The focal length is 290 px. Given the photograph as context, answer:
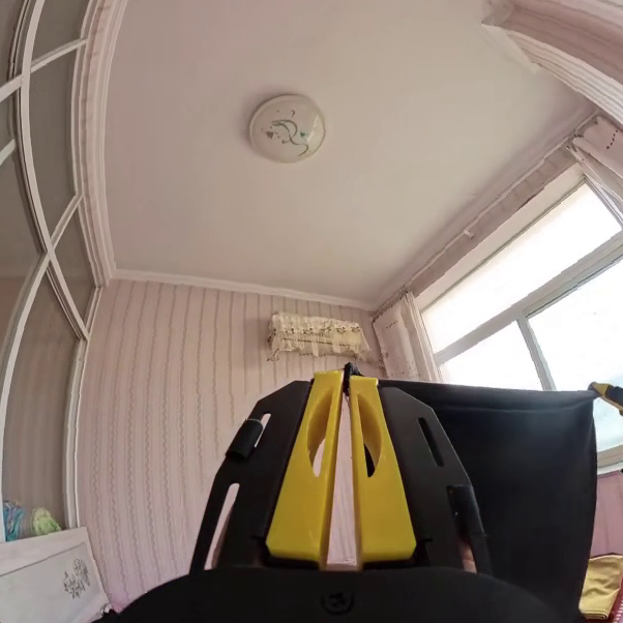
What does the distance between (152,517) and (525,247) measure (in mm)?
3691

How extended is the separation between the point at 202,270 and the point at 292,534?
2723mm

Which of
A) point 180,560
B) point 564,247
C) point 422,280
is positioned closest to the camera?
point 180,560

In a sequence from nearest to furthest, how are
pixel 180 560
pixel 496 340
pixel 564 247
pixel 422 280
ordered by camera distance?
pixel 180 560 → pixel 564 247 → pixel 496 340 → pixel 422 280

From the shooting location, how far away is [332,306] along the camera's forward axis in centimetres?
318.7

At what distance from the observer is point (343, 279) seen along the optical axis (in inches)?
117.67

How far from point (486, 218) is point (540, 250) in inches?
21.97

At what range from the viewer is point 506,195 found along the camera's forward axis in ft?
6.85

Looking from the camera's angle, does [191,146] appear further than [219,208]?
No

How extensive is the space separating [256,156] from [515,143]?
73.60 inches

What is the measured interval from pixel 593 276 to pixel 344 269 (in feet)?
7.33

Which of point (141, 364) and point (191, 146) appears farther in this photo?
point (141, 364)

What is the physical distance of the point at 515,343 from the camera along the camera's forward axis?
2.13 meters

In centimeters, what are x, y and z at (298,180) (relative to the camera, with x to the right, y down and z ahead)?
(-10.6, -91.5, 196.8)

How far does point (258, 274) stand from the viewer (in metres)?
2.73

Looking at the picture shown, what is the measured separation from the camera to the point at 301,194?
6.781 feet

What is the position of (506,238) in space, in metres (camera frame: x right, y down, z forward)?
(1.742, -0.750, 2.276)

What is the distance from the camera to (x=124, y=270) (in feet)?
7.68

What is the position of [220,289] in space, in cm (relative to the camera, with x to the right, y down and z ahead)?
(-85.0, -22.5, 270.9)

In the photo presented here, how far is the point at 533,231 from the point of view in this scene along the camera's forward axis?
2.10 metres

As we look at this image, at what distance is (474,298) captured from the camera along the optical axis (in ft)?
8.63

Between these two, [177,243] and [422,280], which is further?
[422,280]

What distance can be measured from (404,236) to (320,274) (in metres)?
0.87
